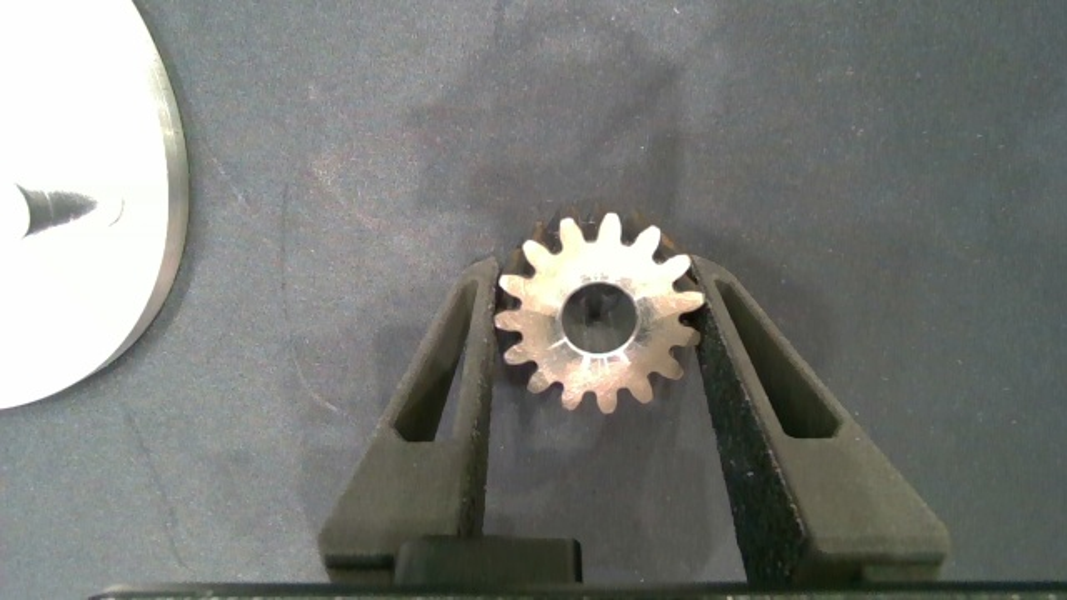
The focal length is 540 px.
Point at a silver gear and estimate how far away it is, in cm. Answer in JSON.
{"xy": [602, 260], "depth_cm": 11.0}
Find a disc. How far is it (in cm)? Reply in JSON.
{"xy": [94, 169], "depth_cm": 11.7}
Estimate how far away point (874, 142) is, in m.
0.117
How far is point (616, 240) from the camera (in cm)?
10.9
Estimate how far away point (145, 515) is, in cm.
15.5
